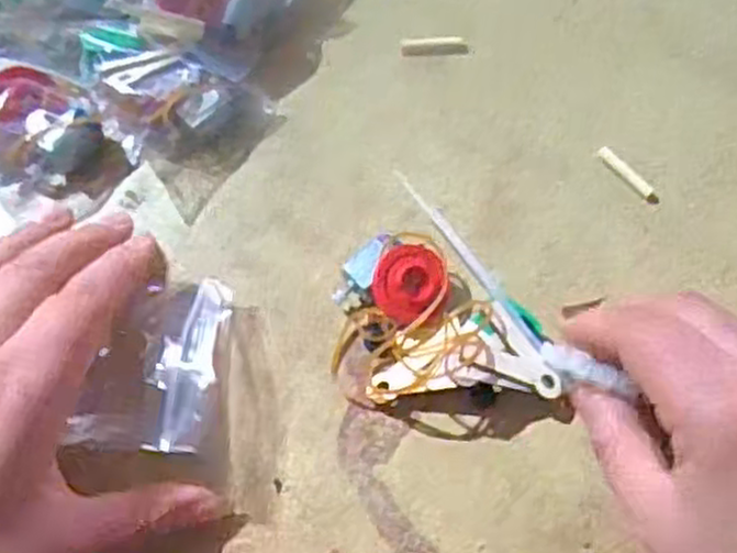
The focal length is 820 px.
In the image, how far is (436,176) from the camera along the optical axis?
0.374 metres

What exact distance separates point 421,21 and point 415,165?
8.0 centimetres

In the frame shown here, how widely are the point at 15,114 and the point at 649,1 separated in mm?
304

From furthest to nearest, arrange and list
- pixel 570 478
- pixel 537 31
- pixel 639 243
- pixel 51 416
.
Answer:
pixel 537 31 → pixel 639 243 → pixel 570 478 → pixel 51 416

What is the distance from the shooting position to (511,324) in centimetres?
33.1

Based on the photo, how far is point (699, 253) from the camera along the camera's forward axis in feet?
1.169

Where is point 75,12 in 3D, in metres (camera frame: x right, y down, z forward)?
(-0.132, -0.119, 0.379)

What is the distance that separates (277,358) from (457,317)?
7.7 centimetres

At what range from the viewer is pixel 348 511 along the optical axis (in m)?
0.321

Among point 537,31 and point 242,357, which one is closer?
point 242,357

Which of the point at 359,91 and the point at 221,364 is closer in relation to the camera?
the point at 221,364

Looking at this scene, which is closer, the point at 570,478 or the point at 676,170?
the point at 570,478

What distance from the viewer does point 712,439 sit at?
0.247 metres

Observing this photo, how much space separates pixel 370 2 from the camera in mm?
405

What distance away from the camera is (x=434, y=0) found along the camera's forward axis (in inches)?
16.12

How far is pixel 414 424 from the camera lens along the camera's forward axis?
33.3 centimetres

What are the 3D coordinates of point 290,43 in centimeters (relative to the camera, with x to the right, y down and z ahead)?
(-3.7, -11.0, 39.3)

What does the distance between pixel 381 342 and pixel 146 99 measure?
144 millimetres

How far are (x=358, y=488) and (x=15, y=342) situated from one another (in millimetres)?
136

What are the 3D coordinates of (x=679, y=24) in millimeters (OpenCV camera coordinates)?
(154, -125, 402)

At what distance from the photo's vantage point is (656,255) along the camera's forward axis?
0.355 meters

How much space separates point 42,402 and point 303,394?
0.332 ft

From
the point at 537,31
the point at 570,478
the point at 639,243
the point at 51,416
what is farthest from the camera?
the point at 537,31
